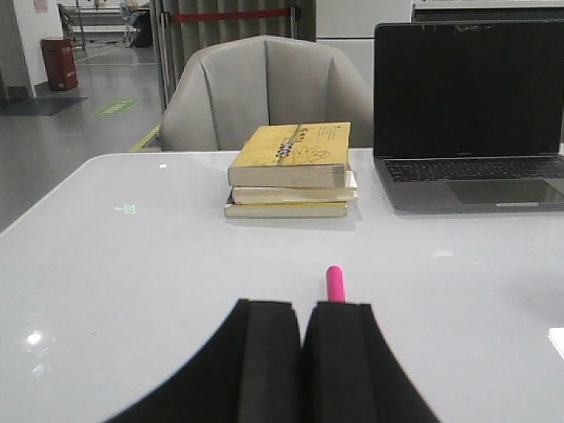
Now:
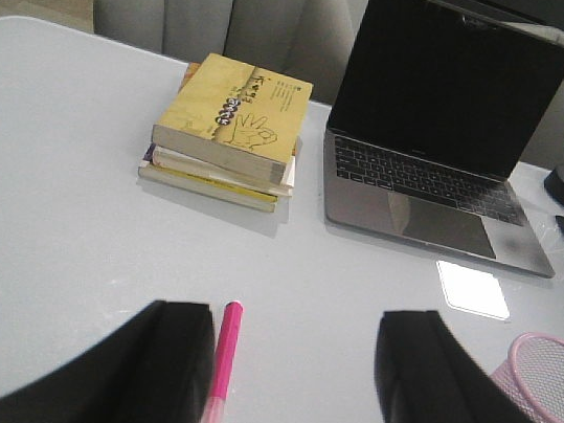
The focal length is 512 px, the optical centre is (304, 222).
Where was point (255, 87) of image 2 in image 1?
[302, 134]
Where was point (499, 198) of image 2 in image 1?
[556, 165]
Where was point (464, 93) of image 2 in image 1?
[484, 88]
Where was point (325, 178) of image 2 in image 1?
[385, 186]
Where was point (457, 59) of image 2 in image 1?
[466, 61]
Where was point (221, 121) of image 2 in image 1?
[281, 155]
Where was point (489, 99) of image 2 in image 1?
[509, 86]
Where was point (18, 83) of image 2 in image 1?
[115, 188]
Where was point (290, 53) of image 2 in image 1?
hidden
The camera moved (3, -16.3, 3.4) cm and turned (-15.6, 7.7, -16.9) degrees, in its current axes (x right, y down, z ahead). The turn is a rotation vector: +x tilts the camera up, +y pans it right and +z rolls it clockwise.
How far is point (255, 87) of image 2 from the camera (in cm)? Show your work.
Same point in image 1: (302, 134)
Lens distortion: small
With the camera's turn undone = (302, 134) rotated by (15.6, -7.7, 16.9) degrees = (280, -27)
Disparity in y = -27 − 87 = -114 px
Pixels from centre = -27 − 222 = -249 px
Depth = (focal length × move down − pixels from centre × move ahead) / disparity = (512 × (-16.3) − (-249) × 3.4) / (-114) = (-8345.6 − (-846.6)) / (-114) = -7499 / (-114) = 65.8 cm
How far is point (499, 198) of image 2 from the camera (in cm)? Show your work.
Same point in image 1: (556, 165)
Lens distortion: small
With the camera's turn undone = (556, 165) rotated by (15.6, -7.7, 16.9) degrees = (512, 93)
Disparity in y = 93 − 198 = -105 px
Pixels from centre = 93 − 222 = -129 px
Depth = (focal length × move down − pixels from centre × move ahead) / disparity = (512 × (-16.3) − (-129) × 3.4) / (-105) = (-8345.6 − (-438.6)) / (-105) = -7907 / (-105) = 75.3 cm
